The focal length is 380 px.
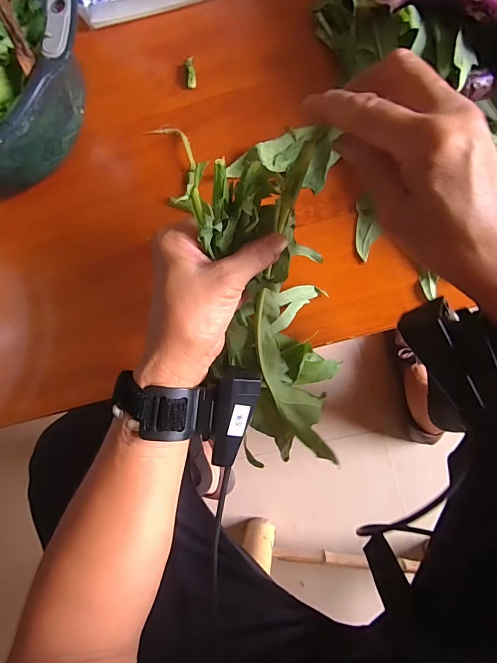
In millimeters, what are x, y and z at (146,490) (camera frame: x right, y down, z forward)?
(-70, 109, 263)

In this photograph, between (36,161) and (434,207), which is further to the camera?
(36,161)

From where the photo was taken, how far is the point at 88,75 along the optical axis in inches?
15.70

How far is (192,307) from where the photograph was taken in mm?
243

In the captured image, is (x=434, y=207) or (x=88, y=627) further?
(x=88, y=627)

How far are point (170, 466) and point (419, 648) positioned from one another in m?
0.259

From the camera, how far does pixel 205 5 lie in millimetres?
393

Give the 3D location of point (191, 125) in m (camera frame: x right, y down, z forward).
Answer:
(-0.057, -0.208, 0.379)

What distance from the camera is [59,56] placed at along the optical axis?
292mm

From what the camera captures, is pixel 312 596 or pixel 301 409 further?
pixel 312 596

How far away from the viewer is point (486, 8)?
279 mm

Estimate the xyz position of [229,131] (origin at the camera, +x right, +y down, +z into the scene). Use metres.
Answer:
(-0.019, -0.201, 0.378)

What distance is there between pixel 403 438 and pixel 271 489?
280mm

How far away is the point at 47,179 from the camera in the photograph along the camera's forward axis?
38.7 cm

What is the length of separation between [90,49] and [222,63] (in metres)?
0.147

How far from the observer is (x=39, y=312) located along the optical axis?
18.66 inches

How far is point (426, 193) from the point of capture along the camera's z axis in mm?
195

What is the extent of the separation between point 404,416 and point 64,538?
647 millimetres

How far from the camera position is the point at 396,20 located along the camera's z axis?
304 millimetres

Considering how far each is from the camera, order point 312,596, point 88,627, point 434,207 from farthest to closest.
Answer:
point 312,596
point 88,627
point 434,207

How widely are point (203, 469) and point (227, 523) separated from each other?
0.181 m

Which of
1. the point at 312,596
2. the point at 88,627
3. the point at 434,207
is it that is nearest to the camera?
the point at 434,207

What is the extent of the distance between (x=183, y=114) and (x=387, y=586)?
513mm
